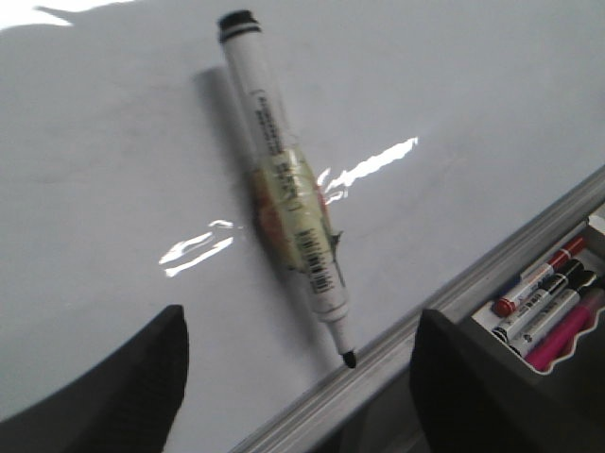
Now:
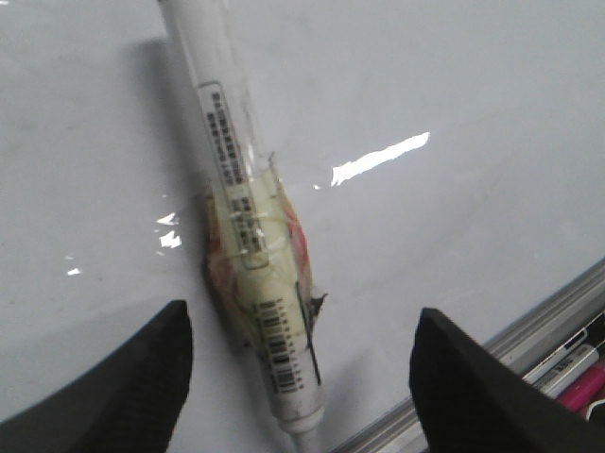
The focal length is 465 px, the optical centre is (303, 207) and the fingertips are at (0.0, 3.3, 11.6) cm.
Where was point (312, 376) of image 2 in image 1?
[339, 281]
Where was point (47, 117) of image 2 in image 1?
[151, 125]
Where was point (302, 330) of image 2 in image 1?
[329, 250]
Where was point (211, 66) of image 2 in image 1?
[257, 80]
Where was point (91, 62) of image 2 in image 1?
[173, 87]
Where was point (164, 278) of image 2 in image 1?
[229, 230]
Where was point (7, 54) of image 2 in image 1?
[123, 87]
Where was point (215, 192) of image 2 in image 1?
[262, 163]
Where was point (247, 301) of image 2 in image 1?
[290, 233]
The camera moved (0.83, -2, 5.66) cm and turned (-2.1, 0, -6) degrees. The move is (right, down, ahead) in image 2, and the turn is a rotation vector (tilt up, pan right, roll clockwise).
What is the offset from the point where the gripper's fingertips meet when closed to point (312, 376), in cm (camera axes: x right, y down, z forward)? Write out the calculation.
In image 1: (339, 281)
Lens distortion: small
Without the rotation = (339, 281) rotated by (2.1, 0, 6) degrees = (332, 267)
Shift in y = 267 − 376 = -109 px
Pixels from centre = 267 − 207 = 60 px
Depth = (focal length × move down − pixels from centre × move ahead) / shift = (465 × (-2) − 60 × 5.66) / (-109) = (-930 − 339.6) / (-109) = -1269.6 / (-109) = 11.6 cm
Right of the camera = (x − centre x) × depth / focal length = (312 − 303) × 11.6 / 465 = 0.2 cm
Down from the camera = (y − centre y) × depth / focal length = (376 − 207) × 11.6 / 465 = 4.2 cm
Offset = (right, down, depth) − fingertips = (0.2, 4.2, 11.6) − (0.0, 3.3, 11.6) = (0.2, 0.9, 0.0) cm
Between the fingers? yes
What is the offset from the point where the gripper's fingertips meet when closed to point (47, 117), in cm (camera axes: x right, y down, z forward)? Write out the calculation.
In image 1: (151, 125)
Lens distortion: small
Without the rotation = (151, 125) rotated by (2.1, 0, 6) degrees = (160, 92)
Shift in x = 160 − 47 = 113 px
Pixels from centre = 160 − 303 = -143 px
Depth = (focal length × move right − pixels from centre × move ahead) / shift = (465 × 0.83 − (-143) × 5.66) / 113 = (385.95 − (-809.38)) / 113 = 1195.33 / 113 = 10.6 cm
Right of the camera = (x − centre x) × depth / focal length = (47 − 303) × 10.6 / 465 = -5.8 cm
Down from the camera = (y − centre y) × depth / focal length = (117 − 207) × 10.6 / 465 = -2.1 cm
Offset = (right, down, depth) − fingertips = (-5.8, -2.1, 10.6) − (0.0, 3.3, 11.6) = (-5.8, -5.4, -1.0) cm
Between the fingers? no
